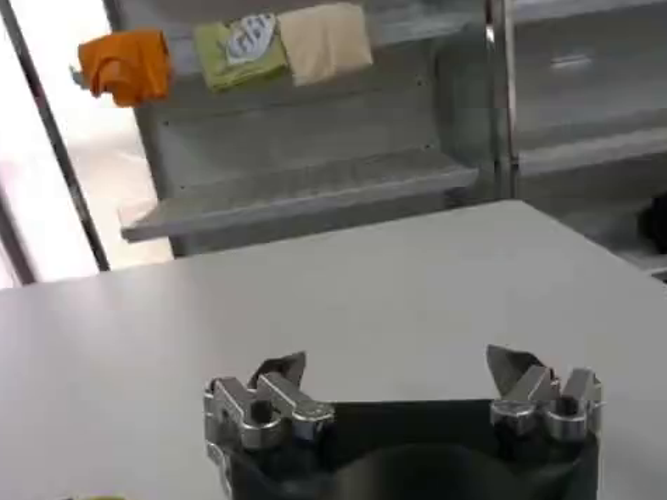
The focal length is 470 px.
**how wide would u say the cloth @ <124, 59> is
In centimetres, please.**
That'd be about 19.4 cm.

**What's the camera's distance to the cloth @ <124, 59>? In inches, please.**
Depth: 39.7 in.

